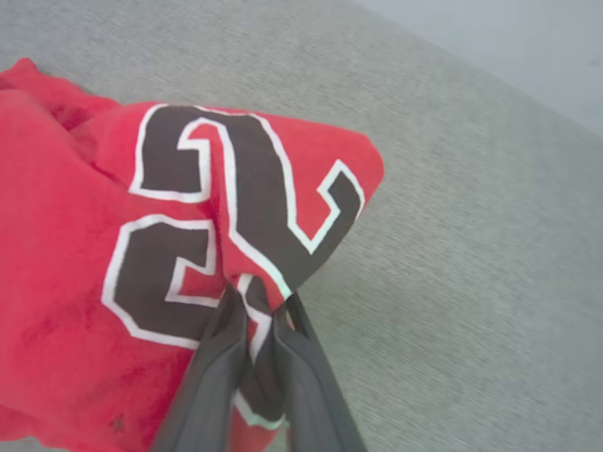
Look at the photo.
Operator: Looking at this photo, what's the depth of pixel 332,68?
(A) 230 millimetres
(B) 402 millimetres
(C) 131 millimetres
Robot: (A) 230 millimetres
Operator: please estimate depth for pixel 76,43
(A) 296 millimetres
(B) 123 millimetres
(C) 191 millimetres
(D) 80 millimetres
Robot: (C) 191 millimetres
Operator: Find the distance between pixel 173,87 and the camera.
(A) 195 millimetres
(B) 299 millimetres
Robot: (A) 195 millimetres
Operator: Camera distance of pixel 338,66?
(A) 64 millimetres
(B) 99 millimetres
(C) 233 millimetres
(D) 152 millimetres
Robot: (C) 233 millimetres
